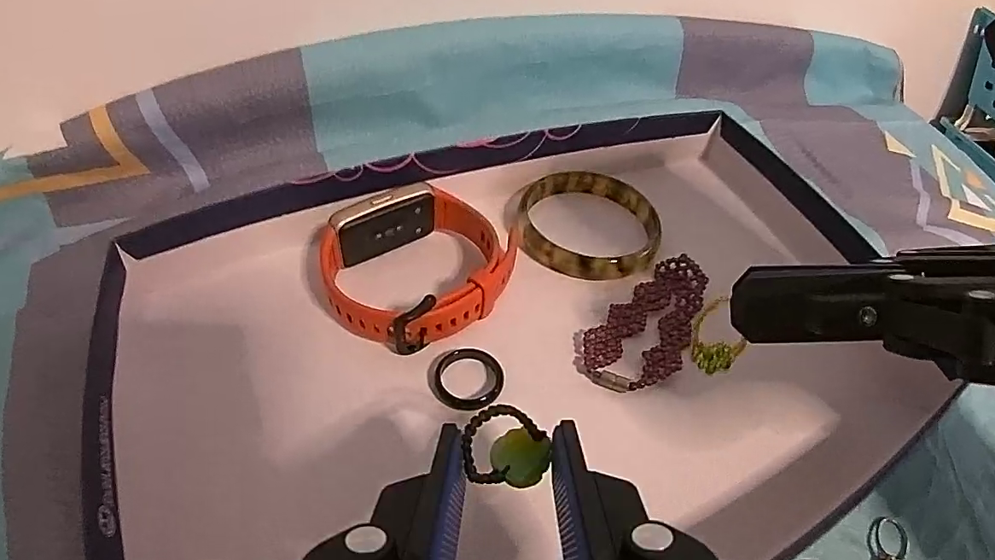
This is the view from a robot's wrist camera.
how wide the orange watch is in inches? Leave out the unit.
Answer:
2.6
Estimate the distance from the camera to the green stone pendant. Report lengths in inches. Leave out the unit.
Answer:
5.1
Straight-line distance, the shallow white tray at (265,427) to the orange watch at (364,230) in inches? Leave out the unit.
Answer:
3.1
